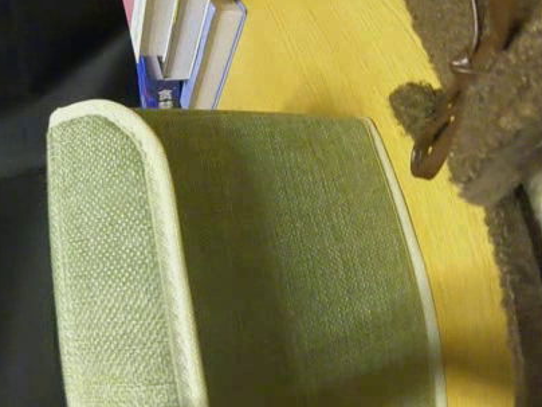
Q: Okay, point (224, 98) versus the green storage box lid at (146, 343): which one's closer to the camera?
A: The green storage box lid at (146, 343) is nearer the lens.
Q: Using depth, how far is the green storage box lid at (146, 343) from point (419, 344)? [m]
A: Looks like 0.146 m.
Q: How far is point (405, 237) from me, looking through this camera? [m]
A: 0.232 m, roughly.
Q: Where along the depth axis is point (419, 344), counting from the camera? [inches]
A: Looks like 8.2 in.
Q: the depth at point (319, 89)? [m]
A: About 0.314 m from the camera.
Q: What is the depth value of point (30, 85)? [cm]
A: Depth: 88.7 cm.
